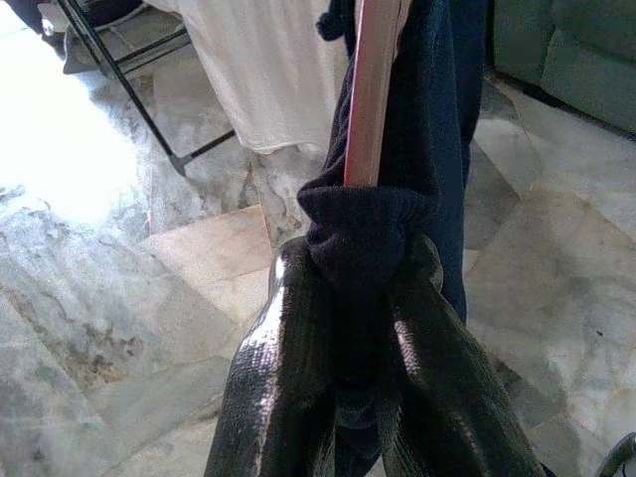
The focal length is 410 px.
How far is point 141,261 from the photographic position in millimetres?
1042

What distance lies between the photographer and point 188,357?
2.878 ft

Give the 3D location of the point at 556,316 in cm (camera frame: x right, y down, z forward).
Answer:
(52.0, 17.2, 86.0)

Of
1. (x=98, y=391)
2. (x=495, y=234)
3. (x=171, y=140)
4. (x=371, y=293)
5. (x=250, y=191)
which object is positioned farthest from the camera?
(x=171, y=140)

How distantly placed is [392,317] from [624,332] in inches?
39.70

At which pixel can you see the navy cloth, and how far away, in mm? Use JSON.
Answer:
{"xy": [363, 224], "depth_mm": 67}

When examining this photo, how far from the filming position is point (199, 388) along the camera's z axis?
83.6 cm

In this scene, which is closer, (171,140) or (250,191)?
(250,191)

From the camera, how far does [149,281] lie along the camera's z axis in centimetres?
100.2

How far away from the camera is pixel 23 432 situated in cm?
82.5

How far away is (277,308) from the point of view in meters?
0.066

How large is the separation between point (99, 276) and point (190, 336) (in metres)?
0.328

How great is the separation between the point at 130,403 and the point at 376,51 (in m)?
0.948

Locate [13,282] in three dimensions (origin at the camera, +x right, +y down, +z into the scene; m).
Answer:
(-0.811, 0.120, 1.050)

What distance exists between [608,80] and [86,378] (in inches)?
57.41

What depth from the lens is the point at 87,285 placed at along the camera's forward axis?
1018 millimetres

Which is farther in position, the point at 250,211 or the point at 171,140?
the point at 171,140

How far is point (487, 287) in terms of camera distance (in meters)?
0.909
